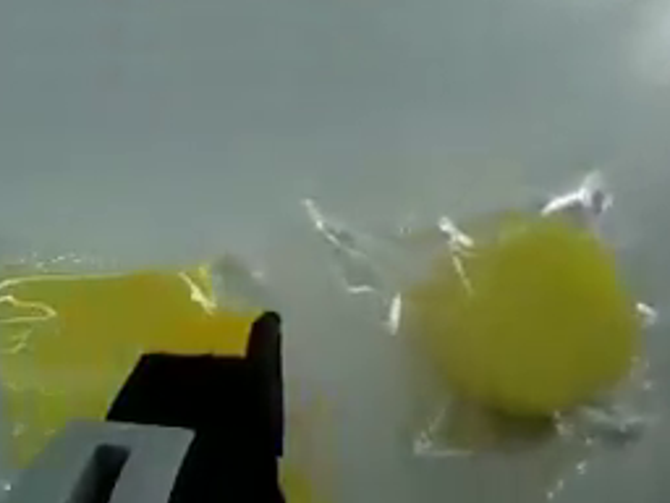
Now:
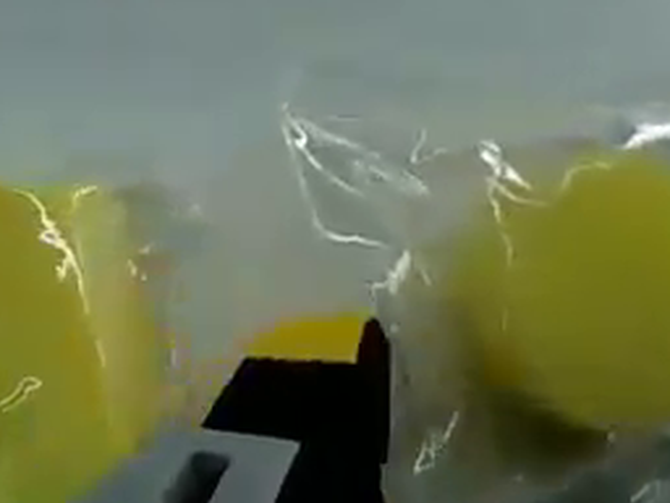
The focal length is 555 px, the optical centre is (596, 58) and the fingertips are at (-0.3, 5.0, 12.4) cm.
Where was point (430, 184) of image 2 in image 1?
[410, 249]
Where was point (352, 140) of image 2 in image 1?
[354, 222]
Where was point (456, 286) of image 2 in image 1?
[434, 320]
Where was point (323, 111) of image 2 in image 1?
[331, 203]
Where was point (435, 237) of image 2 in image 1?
[417, 286]
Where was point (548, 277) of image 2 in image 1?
[495, 311]
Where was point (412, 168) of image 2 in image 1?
[397, 240]
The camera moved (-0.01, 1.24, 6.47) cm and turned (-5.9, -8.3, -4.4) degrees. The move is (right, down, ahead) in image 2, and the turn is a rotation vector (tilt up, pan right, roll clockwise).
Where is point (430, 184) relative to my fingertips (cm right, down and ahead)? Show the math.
Same point in image 1: (410, 249)
Lens distortion: too large to triangulate
Depth ≈ 14.3 cm
Right of the camera ≈ -4.5 cm
Down from the camera ≈ 3.4 cm
Offset = (right, down, depth) - fingertips = (-4.5, 3.4, 14.3) - (-0.3, 5.0, 12.4) = (-4.2, -1.6, 1.9) cm
Would closing now pinch that exact spot? no
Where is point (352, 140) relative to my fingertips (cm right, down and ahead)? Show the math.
Same point in image 1: (354, 222)
Lens distortion: too large to triangulate
Depth ≈ 13.3 cm
Right of the camera ≈ -6.3 cm
Down from the camera ≈ 2.1 cm
Offset = (right, down, depth) - fingertips = (-6.3, 2.1, 13.3) - (-0.3, 5.0, 12.4) = (-6.0, -2.9, 0.9) cm
Would closing now pinch that exact spot? no
